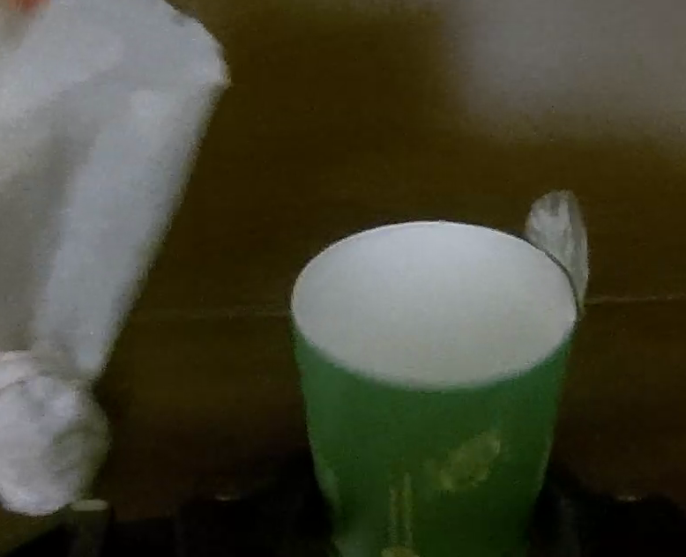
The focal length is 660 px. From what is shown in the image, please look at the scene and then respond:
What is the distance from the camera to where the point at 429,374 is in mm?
83

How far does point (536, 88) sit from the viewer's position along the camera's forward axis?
0.148m

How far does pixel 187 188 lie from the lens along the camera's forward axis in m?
0.156

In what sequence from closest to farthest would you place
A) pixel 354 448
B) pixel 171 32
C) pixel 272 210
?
pixel 354 448, pixel 171 32, pixel 272 210

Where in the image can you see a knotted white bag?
(33, 209)

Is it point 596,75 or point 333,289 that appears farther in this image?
point 596,75

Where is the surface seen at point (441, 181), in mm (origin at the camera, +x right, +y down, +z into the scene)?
(24, -24, 157)

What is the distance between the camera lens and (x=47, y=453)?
0.154 m

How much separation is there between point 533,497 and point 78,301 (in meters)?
0.112

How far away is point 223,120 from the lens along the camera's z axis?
150 millimetres

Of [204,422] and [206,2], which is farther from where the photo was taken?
[204,422]

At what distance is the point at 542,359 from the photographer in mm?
85

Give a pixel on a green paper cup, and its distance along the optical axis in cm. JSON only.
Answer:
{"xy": [438, 420], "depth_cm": 8.5}

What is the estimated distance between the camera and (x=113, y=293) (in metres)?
0.153

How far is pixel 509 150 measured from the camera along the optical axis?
15.4 cm

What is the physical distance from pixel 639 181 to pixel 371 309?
0.319 ft

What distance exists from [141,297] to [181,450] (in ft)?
0.157

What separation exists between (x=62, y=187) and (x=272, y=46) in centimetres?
5.7

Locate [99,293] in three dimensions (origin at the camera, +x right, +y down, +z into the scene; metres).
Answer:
(-0.059, 0.003, 0.151)
